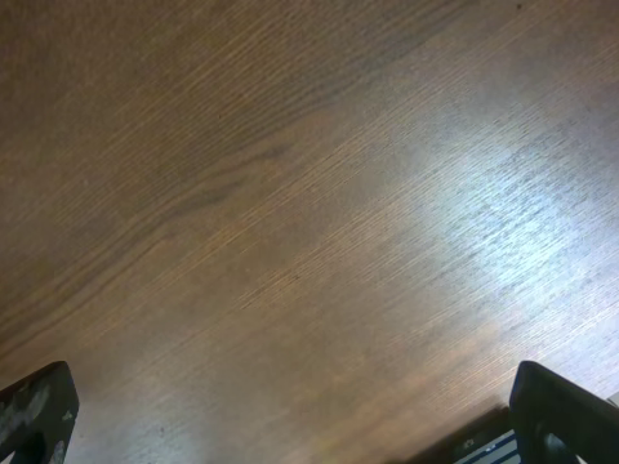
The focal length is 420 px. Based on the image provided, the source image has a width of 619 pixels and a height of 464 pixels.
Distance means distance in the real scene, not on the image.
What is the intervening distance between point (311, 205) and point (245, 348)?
0.128 meters

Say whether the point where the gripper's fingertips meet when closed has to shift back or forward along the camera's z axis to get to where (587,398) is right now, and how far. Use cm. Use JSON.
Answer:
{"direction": "back", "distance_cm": 2.1}

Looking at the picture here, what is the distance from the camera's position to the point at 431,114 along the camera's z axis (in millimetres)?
278

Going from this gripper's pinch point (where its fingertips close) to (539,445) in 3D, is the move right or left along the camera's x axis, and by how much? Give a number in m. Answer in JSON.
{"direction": "right", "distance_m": 0.048}

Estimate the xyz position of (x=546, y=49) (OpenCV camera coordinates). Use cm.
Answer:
(15.2, -11.8, 27.1)

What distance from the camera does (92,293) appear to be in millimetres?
296

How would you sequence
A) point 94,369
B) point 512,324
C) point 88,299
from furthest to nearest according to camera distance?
point 512,324
point 94,369
point 88,299

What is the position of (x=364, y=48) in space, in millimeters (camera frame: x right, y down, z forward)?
(34, -113, 257)

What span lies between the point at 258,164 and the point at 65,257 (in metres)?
0.149

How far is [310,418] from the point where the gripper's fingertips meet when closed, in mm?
301

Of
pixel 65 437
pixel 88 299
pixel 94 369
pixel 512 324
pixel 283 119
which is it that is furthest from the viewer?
pixel 512 324

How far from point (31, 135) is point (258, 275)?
17.1cm

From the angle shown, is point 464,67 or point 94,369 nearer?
point 464,67

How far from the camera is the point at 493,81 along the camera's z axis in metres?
0.275

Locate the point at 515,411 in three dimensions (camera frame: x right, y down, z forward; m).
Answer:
(0.044, 0.039, 0.091)

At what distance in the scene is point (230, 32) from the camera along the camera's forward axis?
244mm

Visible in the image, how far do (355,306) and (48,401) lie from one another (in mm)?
264

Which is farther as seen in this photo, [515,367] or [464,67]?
[515,367]

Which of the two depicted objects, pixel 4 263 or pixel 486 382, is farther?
pixel 486 382

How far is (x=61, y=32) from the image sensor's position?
0.764ft

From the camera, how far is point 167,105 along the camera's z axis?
25.5 centimetres

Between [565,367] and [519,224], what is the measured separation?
160 mm

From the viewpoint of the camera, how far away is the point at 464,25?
259mm

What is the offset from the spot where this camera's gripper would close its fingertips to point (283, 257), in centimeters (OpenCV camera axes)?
(-1.7, -1.6, 20.9)

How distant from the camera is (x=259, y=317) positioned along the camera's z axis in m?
0.321

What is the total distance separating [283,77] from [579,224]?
251 mm

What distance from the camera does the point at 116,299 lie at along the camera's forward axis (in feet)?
0.986
